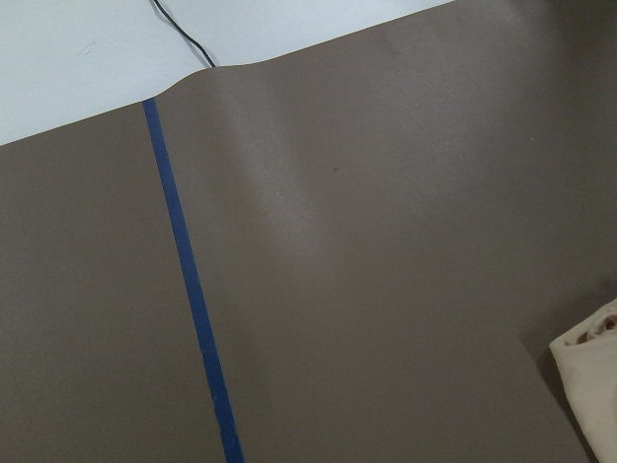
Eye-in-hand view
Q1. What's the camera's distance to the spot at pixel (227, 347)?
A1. 0.29 meters

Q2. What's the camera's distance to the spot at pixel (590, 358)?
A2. 0.27 meters

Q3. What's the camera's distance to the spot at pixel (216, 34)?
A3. 0.54 meters

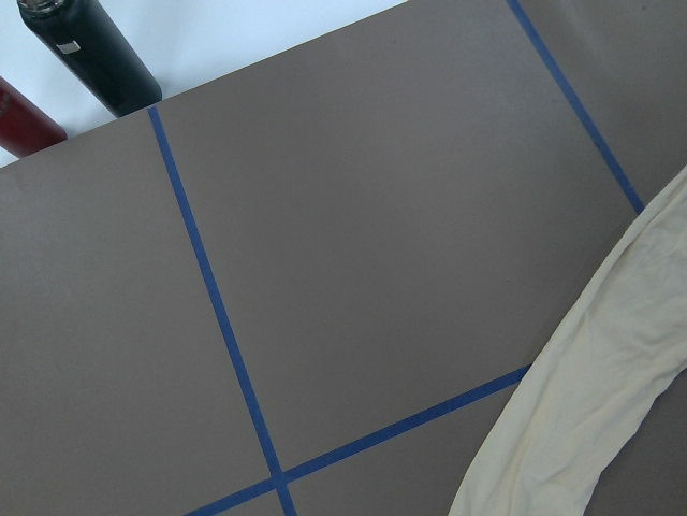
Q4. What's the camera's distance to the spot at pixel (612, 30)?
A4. 0.52 meters

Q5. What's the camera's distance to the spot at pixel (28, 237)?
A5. 0.51 meters

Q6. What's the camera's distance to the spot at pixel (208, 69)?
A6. 0.64 meters

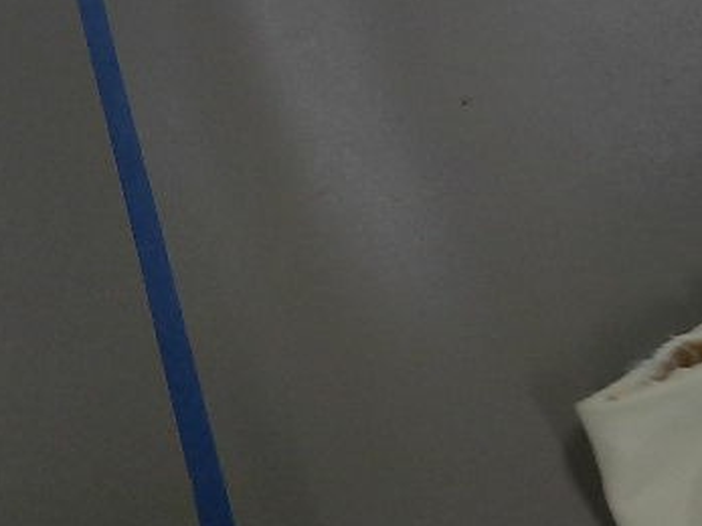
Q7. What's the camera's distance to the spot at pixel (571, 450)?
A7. 0.29 meters

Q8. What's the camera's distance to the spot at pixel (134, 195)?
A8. 0.34 meters

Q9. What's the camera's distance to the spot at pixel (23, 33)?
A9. 0.37 meters

